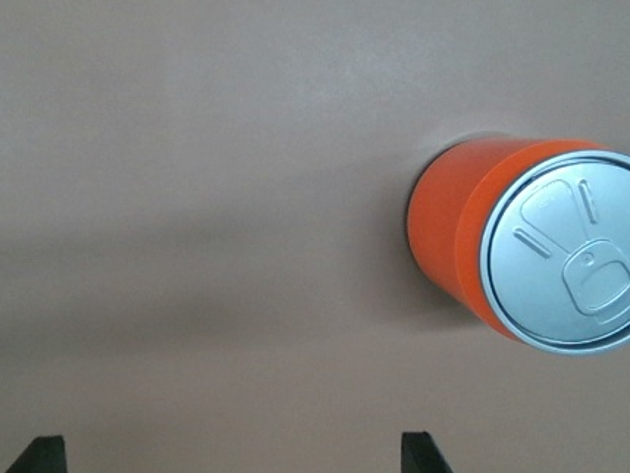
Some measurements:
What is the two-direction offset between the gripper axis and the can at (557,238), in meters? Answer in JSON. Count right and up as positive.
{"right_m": 0.237, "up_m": 0.024}
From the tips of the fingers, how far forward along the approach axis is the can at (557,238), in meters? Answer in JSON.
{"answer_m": 0.282}
